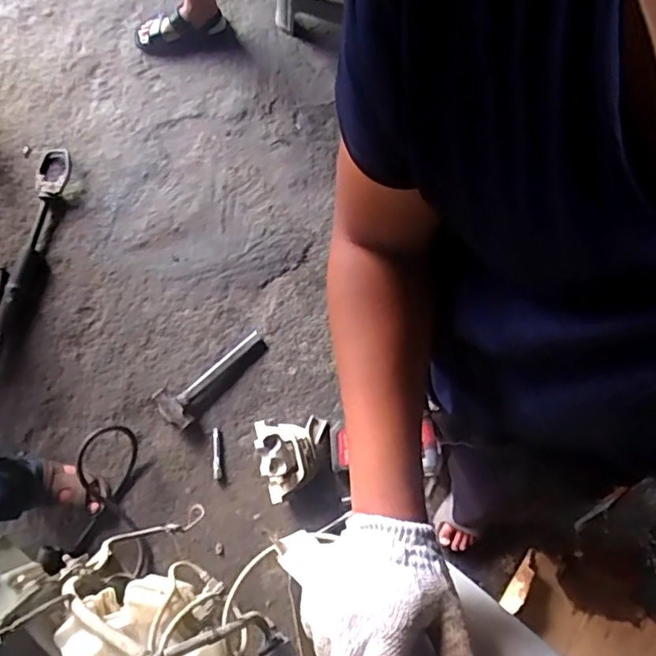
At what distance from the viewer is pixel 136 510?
1.40m

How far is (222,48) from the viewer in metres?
1.64

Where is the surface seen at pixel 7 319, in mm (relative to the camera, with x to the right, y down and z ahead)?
(-820, -21, 1487)

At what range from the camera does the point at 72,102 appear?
1.62m

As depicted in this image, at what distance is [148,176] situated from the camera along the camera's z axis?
1.57 metres

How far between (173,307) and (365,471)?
3.725 feet

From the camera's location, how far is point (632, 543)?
1421 mm

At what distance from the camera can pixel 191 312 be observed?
1500mm

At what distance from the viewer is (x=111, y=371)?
1.48 m

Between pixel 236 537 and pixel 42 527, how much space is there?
465 millimetres

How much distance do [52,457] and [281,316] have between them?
0.66 metres

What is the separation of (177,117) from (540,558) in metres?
1.48

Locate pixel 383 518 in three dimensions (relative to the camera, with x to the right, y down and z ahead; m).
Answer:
(0.042, 0.144, 0.439)

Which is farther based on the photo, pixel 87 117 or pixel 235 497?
pixel 87 117

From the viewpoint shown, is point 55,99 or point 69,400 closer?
point 69,400

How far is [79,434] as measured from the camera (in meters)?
1.44

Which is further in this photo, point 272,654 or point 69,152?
point 69,152

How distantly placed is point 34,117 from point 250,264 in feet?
2.47

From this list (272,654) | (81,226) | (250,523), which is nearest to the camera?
(272,654)

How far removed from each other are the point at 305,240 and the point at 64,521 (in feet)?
3.00

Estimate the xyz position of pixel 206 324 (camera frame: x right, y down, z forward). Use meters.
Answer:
(-0.314, -0.009, 1.496)

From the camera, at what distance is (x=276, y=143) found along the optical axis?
1.60 meters

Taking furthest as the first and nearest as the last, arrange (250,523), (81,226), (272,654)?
(81,226) → (250,523) → (272,654)
